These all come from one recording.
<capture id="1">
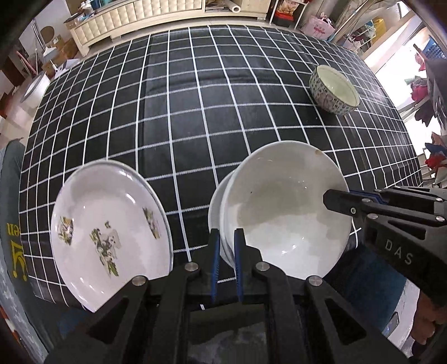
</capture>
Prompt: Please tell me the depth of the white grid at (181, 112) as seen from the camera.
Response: Roughly 0.226 meters from the viewpoint.

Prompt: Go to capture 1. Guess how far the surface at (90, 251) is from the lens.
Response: I'd say 0.159 meters.

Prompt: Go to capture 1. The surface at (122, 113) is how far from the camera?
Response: 0.218 meters or so.

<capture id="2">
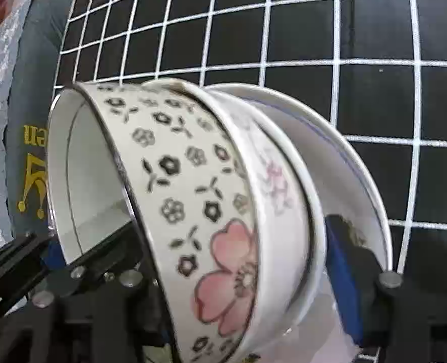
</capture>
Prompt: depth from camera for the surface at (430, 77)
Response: Maybe 0.125 meters.

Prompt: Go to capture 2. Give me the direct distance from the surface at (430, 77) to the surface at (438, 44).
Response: It's about 0.020 meters.

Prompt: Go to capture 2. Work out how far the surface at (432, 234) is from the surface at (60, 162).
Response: Just about 0.181 meters.

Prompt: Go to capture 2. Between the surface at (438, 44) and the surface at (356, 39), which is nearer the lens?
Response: That's the surface at (438, 44).

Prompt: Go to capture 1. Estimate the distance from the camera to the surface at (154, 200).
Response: Around 0.147 meters.

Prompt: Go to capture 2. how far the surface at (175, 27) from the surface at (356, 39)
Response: Somewhere around 0.139 meters.

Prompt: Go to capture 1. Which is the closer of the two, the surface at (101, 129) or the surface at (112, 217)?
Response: It looks like the surface at (112, 217) is nearer.

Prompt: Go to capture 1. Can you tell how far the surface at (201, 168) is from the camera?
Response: Approximately 0.212 meters.

